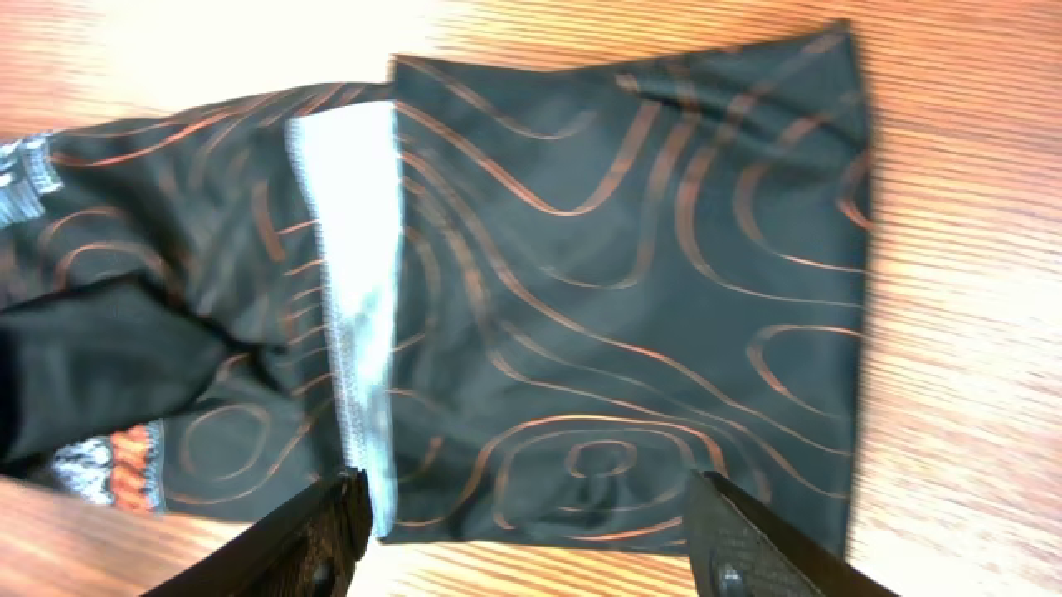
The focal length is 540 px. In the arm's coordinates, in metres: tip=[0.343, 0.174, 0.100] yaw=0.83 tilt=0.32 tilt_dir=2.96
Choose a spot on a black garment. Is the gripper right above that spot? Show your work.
Black garment: pixel (628, 317)
Going straight down, the gripper lands at: (577, 345)
Offset right in the picture ≈ 0.018 m
Offset up in the picture ≈ 0.011 m
Picture right, in the arm's axes = (cos(yaw), sin(yaw)) = (cos(0.83), sin(0.83)) = (0.675, 0.738)
Picture up, in the arm's axes = (-sin(yaw), cos(yaw)) = (-0.738, 0.675)
Move = offset right × picture right + offset up × picture up = 0.018 × (0.675, 0.738) + 0.011 × (-0.738, 0.675) = (0.004, 0.021) m
Goal = tip + move = (0.343, 0.174) + (0.004, 0.021) = (0.347, 0.195) m
Distance to move = √(0.004² + 0.021²) = 0.021 m
Lined up (within 0.02 m)? 0.021 ≥ 0.02, so no
